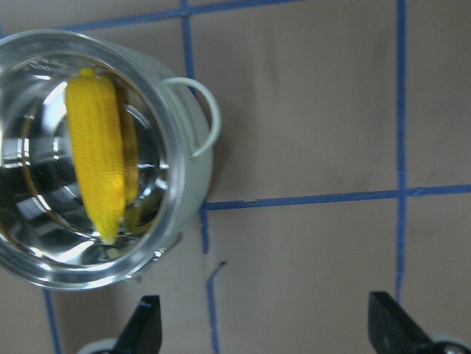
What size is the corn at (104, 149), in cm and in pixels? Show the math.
Actual size ≈ 17.4 cm
Endpoints: (93, 71), (117, 234)
Apparent size = √((117 - 93)² + (234 - 71)²) = 165 px
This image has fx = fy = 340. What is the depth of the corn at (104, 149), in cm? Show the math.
Depth = focal length · actual size / apparent size = 340 · 17.4 / 165 = 35.9 cm
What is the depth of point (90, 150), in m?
0.34
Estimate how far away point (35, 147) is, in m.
0.39
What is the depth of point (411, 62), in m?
0.38
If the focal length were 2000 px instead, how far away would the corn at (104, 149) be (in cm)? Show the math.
Depth = focal length · actual size / apparent size = 2000 · 17.4 / 165 = 210.9 cm
